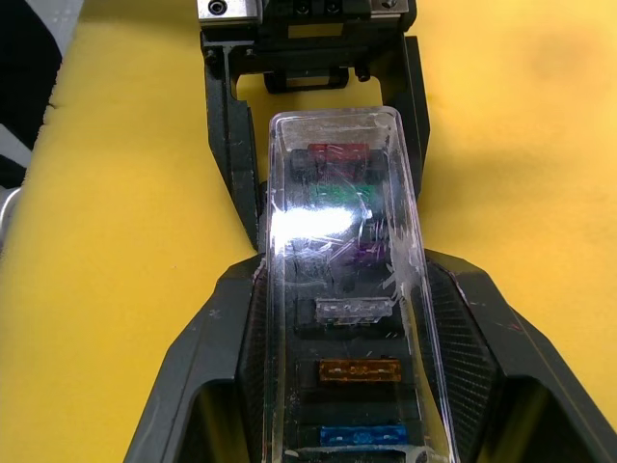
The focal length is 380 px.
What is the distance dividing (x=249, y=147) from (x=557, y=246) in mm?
111

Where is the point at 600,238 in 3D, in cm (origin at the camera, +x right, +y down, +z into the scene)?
(10.2, 0.3, 13.0)

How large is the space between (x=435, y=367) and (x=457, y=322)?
1.3 centimetres

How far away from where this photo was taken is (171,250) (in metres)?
0.128

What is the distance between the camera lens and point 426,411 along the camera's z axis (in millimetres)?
74

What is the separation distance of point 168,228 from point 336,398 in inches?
3.35

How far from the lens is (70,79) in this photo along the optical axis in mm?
166

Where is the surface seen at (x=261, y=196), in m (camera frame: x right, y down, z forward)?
(-0.016, -0.012, 0.127)

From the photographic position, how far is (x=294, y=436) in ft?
0.242

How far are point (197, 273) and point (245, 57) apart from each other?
77 millimetres

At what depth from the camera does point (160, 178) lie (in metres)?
0.140

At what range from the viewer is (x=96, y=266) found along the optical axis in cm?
12.6

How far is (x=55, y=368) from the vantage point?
4.41 inches

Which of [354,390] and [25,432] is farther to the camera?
[25,432]

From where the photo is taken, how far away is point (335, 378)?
7.8 cm

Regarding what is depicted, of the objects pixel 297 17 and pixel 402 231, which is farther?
pixel 297 17

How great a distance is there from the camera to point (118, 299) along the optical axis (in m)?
0.121

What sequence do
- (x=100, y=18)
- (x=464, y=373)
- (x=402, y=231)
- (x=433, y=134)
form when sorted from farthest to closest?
(x=100, y=18)
(x=433, y=134)
(x=402, y=231)
(x=464, y=373)

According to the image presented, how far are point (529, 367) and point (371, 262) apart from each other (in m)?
0.040

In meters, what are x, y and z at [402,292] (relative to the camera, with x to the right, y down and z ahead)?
(0.021, 0.014, 0.087)

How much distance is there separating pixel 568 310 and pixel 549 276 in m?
0.012

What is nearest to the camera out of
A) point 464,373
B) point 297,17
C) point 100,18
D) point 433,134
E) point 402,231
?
point 464,373
